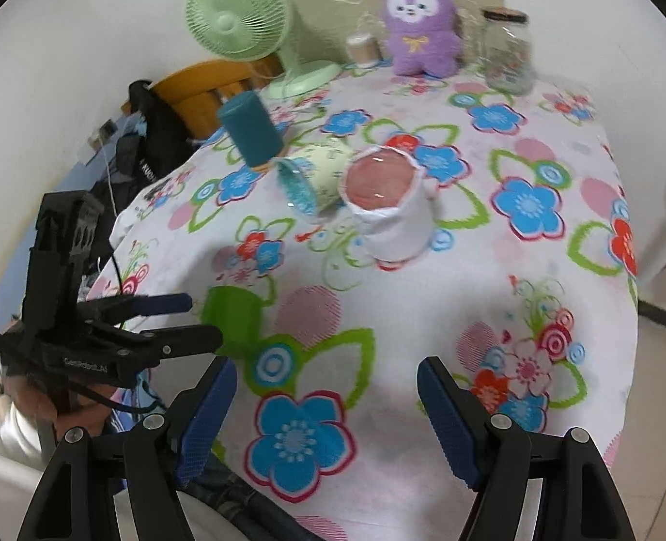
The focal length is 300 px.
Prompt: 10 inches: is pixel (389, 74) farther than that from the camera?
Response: Yes.

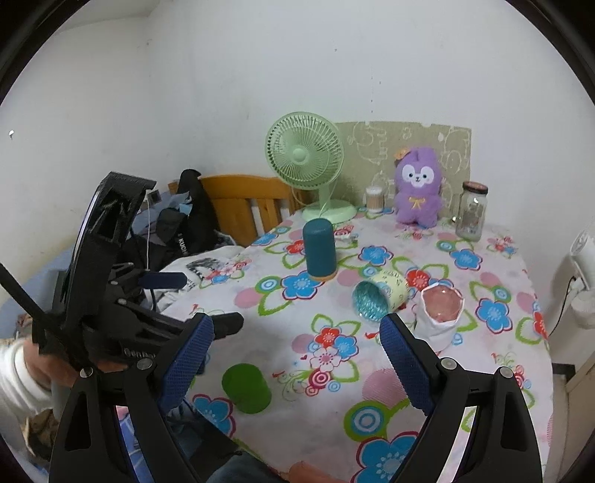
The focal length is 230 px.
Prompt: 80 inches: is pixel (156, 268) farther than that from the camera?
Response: No.

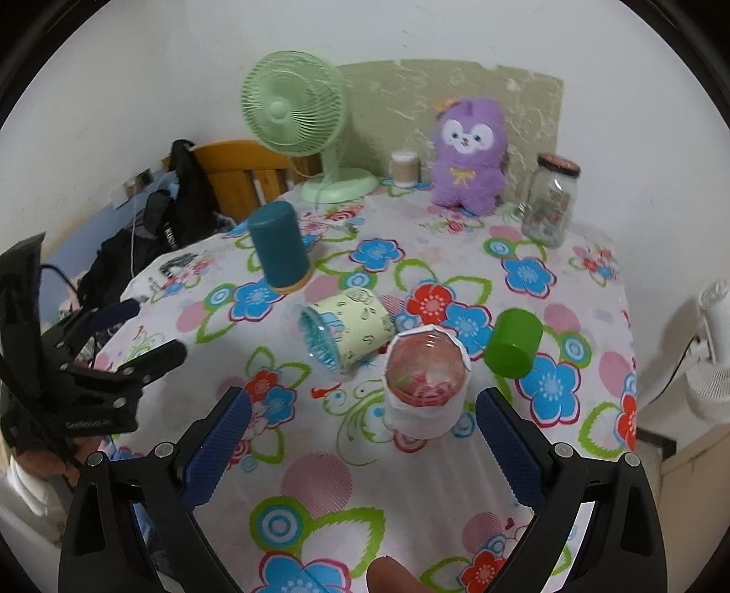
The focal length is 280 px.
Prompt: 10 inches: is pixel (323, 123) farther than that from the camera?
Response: Yes.

